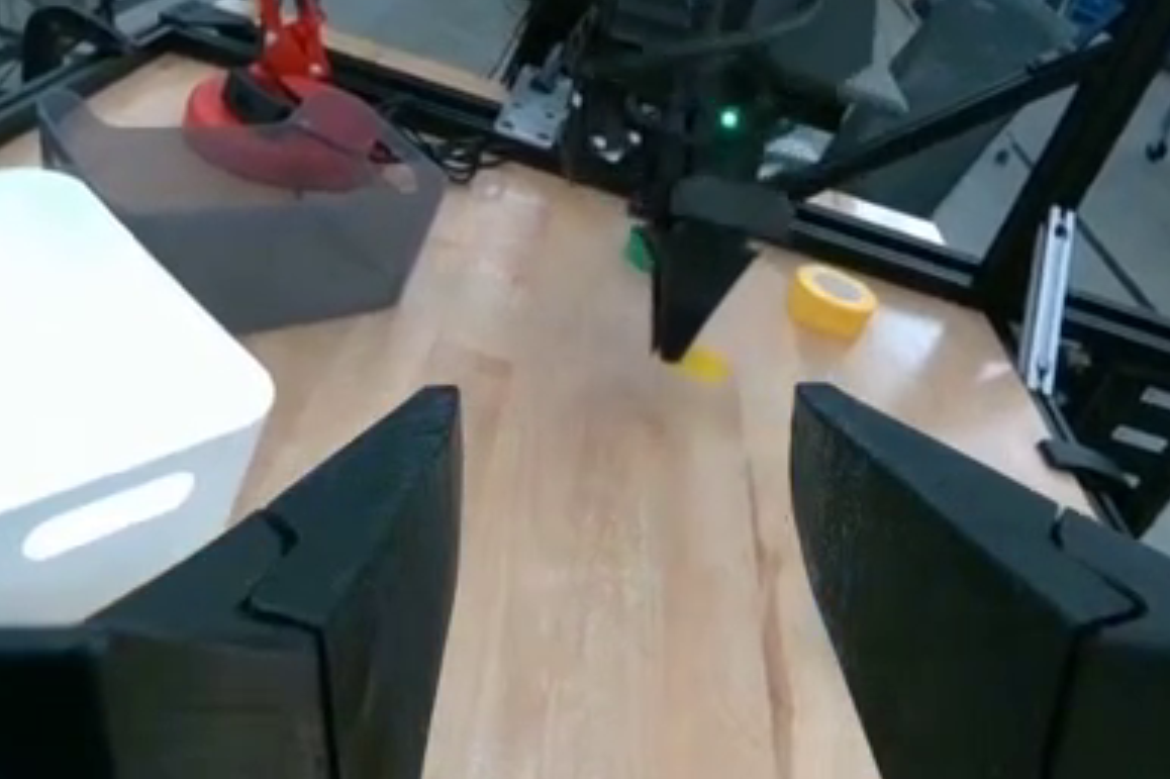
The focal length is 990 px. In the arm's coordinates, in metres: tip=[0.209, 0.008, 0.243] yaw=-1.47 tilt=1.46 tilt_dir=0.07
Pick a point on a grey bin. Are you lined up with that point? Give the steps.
Grey bin: at (289, 256)
Going straight down, the gripper lands: below the picture
Gap right in the picture ≈ -0.087 m
Gap up in the picture ≈ 0.363 m
Picture right, in the arm's axes = (cos(yaw), sin(yaw)) = (cos(-1.47), sin(-1.47)) = (0.101, -0.995)
Picture up, in the arm's axes = (-sin(yaw), cos(yaw)) = (0.995, 0.101)
Move = gap right · picture right + gap up · picture up = -0.087 · (0.101, -0.995) + 0.363 · (0.995, 0.101) = (0.352, 0.123) m
New position = tip + move = (0.209, 0.008) + (0.352, 0.123) = (0.561, 0.131) m
Length of the move = √(0.352² + 0.123²) = 0.373 m
Lined up (within 0.02 m)? 0.373 ≥ 0.02, so no
